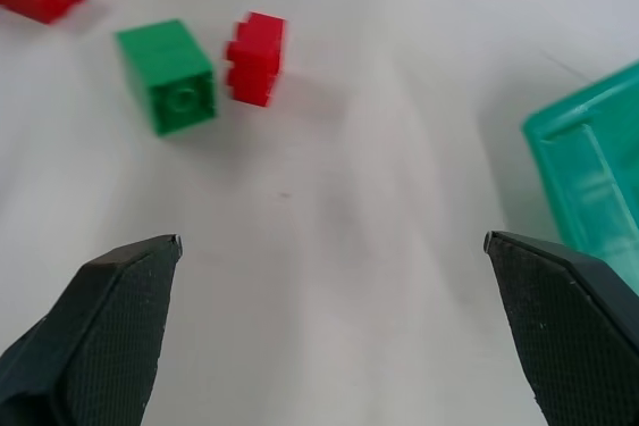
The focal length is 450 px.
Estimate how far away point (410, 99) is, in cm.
25.3
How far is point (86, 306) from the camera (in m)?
0.066
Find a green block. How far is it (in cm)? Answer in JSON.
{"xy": [168, 69], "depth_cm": 19.0}
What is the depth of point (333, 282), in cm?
19.2
